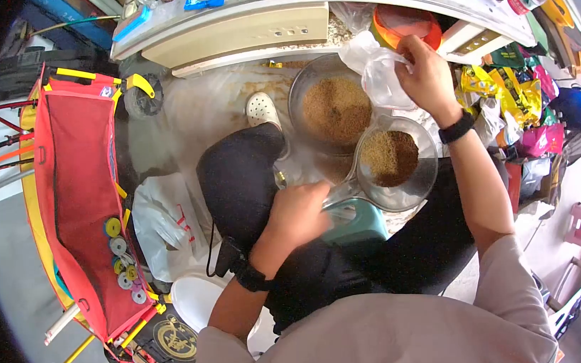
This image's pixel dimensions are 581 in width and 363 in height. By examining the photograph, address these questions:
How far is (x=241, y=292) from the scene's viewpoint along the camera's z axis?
29.8 centimetres

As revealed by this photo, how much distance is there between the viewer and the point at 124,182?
91.1 cm

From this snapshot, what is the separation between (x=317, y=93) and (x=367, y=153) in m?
0.411

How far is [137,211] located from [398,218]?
1.049 m

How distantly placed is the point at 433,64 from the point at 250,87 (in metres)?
0.689

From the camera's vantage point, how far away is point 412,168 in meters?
0.397

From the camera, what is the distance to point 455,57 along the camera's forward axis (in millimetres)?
560

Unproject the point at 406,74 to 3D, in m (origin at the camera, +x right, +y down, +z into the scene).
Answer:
(0.161, -0.153, 0.249)

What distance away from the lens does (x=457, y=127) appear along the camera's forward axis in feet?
0.779

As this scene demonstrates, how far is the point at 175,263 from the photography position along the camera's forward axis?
29.35 inches

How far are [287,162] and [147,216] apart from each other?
0.589 m

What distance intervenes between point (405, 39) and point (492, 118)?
70.7 cm

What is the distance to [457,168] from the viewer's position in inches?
10.22

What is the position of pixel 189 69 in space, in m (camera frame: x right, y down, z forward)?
(-0.396, -0.423, 0.692)

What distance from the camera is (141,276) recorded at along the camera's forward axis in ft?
2.256

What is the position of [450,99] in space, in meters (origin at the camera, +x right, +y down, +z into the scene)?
(0.221, -0.115, 0.228)

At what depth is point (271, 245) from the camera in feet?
1.033

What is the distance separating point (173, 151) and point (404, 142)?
0.884 meters

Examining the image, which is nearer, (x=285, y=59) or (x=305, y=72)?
(x=305, y=72)
